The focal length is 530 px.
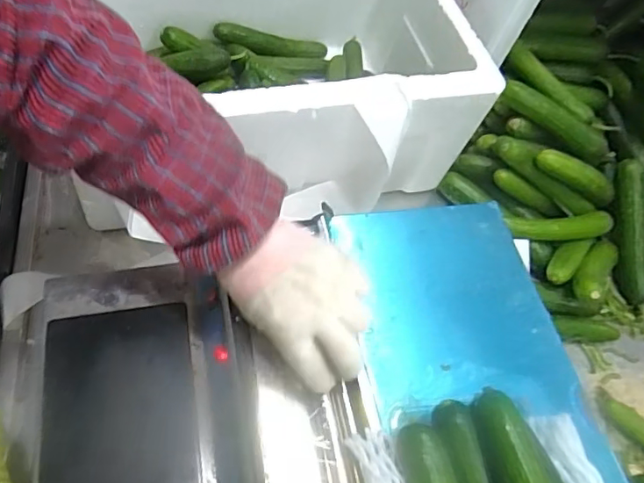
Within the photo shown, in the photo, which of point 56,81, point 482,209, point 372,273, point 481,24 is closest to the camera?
point 56,81

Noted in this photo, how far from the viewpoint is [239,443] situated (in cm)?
42.1

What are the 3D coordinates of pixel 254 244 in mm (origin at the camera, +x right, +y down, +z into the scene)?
(-48, 2, 360)

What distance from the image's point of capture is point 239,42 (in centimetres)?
72.5

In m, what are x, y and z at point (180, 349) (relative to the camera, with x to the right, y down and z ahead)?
(-0.125, 0.093, 0.457)

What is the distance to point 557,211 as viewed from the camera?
2.346 feet

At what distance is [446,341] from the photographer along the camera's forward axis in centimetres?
46.2

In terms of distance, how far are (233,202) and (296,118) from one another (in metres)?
0.210

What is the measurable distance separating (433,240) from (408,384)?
13.4 cm

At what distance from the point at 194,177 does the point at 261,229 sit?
5.9cm

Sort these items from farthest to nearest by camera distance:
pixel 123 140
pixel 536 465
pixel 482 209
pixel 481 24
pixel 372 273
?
pixel 481 24 > pixel 482 209 > pixel 372 273 > pixel 536 465 > pixel 123 140

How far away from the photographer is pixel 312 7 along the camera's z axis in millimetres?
743

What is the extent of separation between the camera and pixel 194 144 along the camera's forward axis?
1.122 ft

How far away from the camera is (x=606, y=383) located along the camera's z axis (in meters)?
0.664

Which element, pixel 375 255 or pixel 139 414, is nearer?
pixel 139 414

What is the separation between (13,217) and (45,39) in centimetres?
42.4

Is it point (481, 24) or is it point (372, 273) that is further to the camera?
point (481, 24)

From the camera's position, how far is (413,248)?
0.496m

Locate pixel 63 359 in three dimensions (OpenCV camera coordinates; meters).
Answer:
(-0.226, 0.103, 0.443)

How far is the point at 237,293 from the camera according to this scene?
1.235ft

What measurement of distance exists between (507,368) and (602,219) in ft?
1.026

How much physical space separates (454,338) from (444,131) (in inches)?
10.21

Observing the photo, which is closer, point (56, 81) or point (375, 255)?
point (56, 81)
